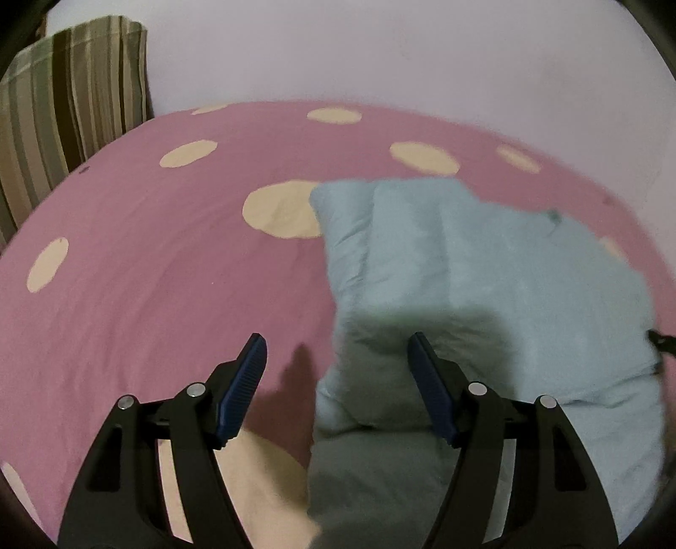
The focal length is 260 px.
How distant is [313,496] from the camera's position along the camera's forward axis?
0.087 meters

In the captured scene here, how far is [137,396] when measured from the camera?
4.74 inches

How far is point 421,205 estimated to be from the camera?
0.206m

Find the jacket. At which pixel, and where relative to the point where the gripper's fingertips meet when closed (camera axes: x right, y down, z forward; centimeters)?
(553, 217), offset (30.1, -11.5, 13.7)

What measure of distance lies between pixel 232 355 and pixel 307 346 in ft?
0.163

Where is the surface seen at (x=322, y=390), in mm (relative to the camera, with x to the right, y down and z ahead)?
(-9, 61, 128)

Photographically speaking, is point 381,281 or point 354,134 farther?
point 354,134

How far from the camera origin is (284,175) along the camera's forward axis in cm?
29.6

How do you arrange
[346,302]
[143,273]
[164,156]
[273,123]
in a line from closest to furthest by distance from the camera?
[346,302] → [143,273] → [164,156] → [273,123]

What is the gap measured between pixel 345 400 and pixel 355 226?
0.384 feet

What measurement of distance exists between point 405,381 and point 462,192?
21.8cm

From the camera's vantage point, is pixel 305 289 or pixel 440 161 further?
pixel 440 161

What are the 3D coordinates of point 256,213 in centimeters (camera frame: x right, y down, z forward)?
(-8.2, -6.1, 24.5)

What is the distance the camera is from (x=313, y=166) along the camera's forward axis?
0.311 m

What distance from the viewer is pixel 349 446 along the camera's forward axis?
0.107 meters

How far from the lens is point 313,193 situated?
0.214 meters

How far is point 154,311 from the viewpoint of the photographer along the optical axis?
0.165 metres

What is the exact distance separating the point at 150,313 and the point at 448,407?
0.204 meters
